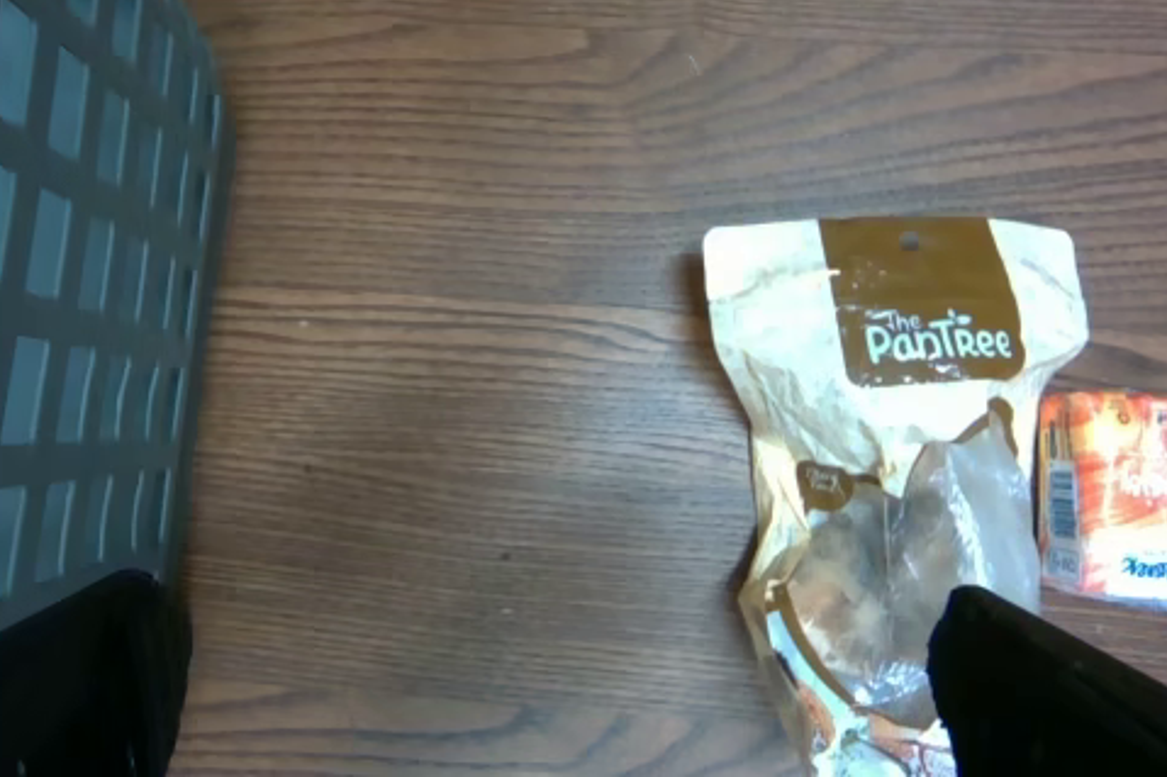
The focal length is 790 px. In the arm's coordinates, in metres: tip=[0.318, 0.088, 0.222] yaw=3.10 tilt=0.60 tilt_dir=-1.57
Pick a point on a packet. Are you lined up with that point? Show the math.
Packet: pixel (1129, 500)
Where the gripper would land, going straight down: (565, 504)
Gap right in the image ≈ 0.209 m
Gap up in the image ≈ 0.005 m
Image right, in the arm's axes = (cos(yaw), sin(yaw)) = (cos(3.10), sin(3.10)) = (-0.999, 0.042)
Image up, in the arm's axes = (-sin(yaw), cos(yaw)) = (-0.042, -0.999)
Move = gap right * image right + gap up * image up = 0.209 * (-0.999, 0.042) + 0.005 * (-0.042, -0.999) = (-0.209, 0.004) m
Goal = tip + move = (0.318, 0.088) + (-0.209, 0.004) = (0.109, 0.092) m
Length of the move = sqrt((-0.209)^2 + 0.004^2) = 0.209 m
Lined up (within 0.02 m)? 0.209 >= 0.02, so no
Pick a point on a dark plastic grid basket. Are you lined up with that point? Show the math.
Dark plastic grid basket: pixel (3, 140)
Where the gripper would land, going straight down: (565, 504)
Gap right in the image ≈ -0.124 m
Gap up in the image ≈ 0.089 m
Image right, in the arm's axes = (cos(yaw), sin(yaw)) = (cos(3.10), sin(3.10)) = (-0.999, 0.042)
Image up, in the arm's axes = (-sin(yaw), cos(yaw)) = (-0.042, -0.999)
Move = gap right * image right + gap up * image up = -0.124 * (-0.999, 0.042) + 0.089 * (-0.042, -0.999) = (0.120, -0.094) m
Goal = tip + move = (0.318, 0.088) + (0.120, -0.094) = (0.438, -0.006) m
Length of the move = sqrt(0.120^2 + (-0.094)^2) = 0.152 m
Lined up (within 0.02 m)? 0.152 >= 0.02, so no
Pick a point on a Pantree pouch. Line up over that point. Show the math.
Pantree pouch: pixel (897, 325)
Where the gripper would land, going straight down: (565, 504)
Gap right in the image ≈ 0.119 m
Gap up in the image ≈ 0.067 m
Image right, in the arm's axes = (cos(yaw), sin(yaw)) = (cos(3.10), sin(3.10)) = (-0.999, 0.042)
Image up, in the arm's axes = (-sin(yaw), cos(yaw)) = (-0.042, -0.999)
Move = gap right * image right + gap up * image up = 0.119 * (-0.999, 0.042) + 0.067 * (-0.042, -0.999) = (-0.122, -0.062) m
Goal = tip + move = (0.318, 0.088) + (-0.122, -0.062) = (0.196, 0.026) m
Length of the move = sqrt((-0.122)^2 + (-0.062)^2) = 0.137 m
Lined up before moving (within 0.02 m)? 0.137 >= 0.02, so no
